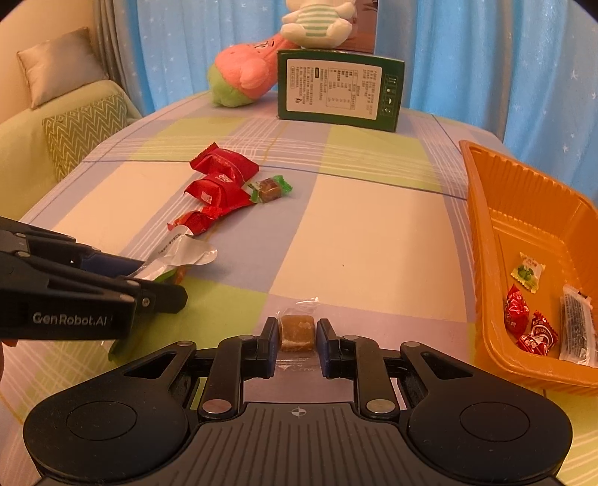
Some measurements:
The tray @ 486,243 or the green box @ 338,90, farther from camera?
green box
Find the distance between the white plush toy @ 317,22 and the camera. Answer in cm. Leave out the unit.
33
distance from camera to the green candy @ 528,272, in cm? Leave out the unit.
19
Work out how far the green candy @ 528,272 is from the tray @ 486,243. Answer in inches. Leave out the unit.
4
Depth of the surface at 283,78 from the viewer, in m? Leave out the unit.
0.39
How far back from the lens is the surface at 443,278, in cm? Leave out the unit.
20
